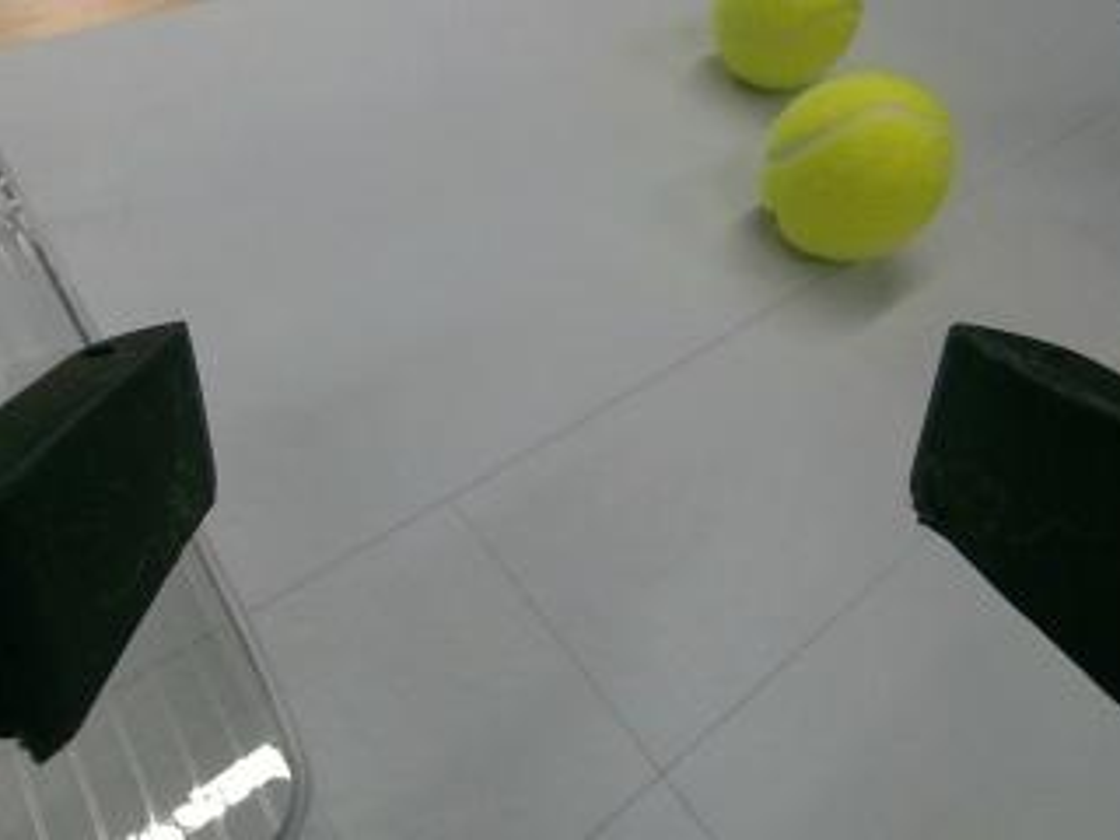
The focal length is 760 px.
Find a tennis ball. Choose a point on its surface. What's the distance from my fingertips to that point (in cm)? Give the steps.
Where the fingertips would meet: pixel (547, 387), depth ≈ 10.8 cm
Tennis ball: pixel (862, 148), depth ≈ 25.3 cm
Ahead = object depth − fingertip depth = 25.3 − 10.8 = 14.5 cm
Right of the fingertips ≈ 11.2 cm
Down from the fingertips ≈ -8.6 cm
Straight-line distance = √(ahead² + right² + down²) = √(14.5² + 11.2² + (-8.6)²) = 20.2 cm
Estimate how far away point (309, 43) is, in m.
0.357
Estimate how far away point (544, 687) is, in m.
0.192
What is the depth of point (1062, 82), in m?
0.409
